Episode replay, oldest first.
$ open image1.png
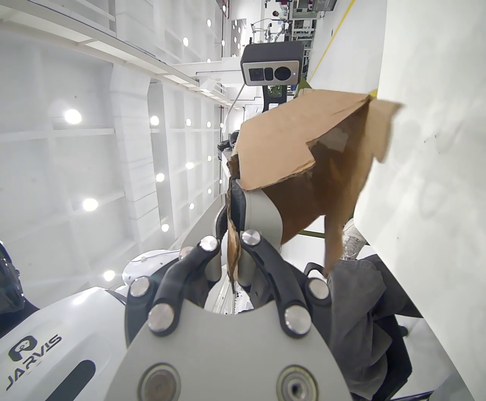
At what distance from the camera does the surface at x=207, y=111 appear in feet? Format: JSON {"answer_ft": 19.5}
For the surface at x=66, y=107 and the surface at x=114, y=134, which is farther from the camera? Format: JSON {"answer": "surface at x=114, y=134"}
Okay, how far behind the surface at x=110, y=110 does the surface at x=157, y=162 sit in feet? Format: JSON {"answer_ft": 3.3}
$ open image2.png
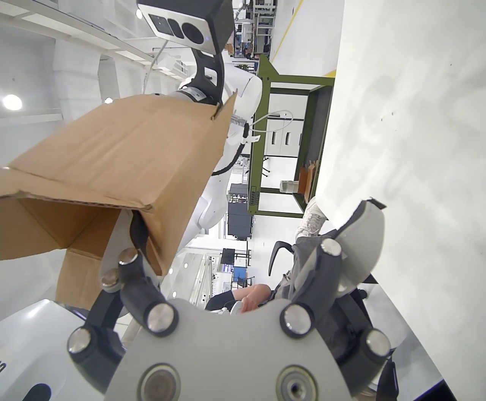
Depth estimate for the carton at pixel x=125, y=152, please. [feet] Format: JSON {"answer_ft": 0.3}
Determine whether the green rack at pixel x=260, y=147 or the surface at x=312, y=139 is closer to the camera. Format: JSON {"answer": "green rack at pixel x=260, y=147"}
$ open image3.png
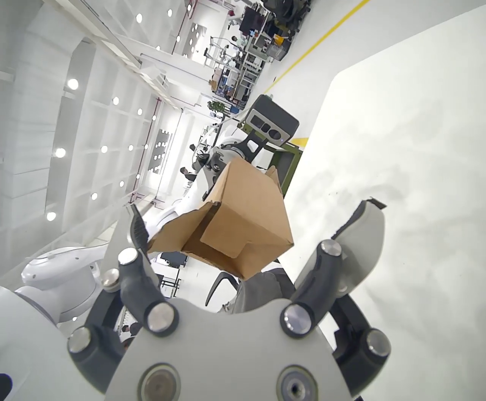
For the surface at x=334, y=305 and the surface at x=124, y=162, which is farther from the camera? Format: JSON {"answer": "surface at x=124, y=162"}
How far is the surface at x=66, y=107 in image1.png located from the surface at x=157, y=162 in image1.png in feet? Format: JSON {"answer_ft": 6.7}
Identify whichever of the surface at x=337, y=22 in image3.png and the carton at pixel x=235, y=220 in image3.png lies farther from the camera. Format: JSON {"answer": "surface at x=337, y=22 in image3.png"}
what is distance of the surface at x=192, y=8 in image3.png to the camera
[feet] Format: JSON {"answer_ft": 17.0}
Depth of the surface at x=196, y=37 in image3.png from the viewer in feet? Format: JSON {"answer_ft": 17.8}
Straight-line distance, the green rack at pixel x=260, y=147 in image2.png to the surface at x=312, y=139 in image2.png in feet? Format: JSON {"answer_ft": 1.4}
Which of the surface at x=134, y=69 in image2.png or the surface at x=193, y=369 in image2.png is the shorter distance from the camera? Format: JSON {"answer": "surface at x=193, y=369 in image2.png"}
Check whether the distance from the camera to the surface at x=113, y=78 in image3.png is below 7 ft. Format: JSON {"answer": false}
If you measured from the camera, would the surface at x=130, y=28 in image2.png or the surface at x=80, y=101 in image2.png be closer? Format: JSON {"answer": "surface at x=80, y=101 in image2.png"}
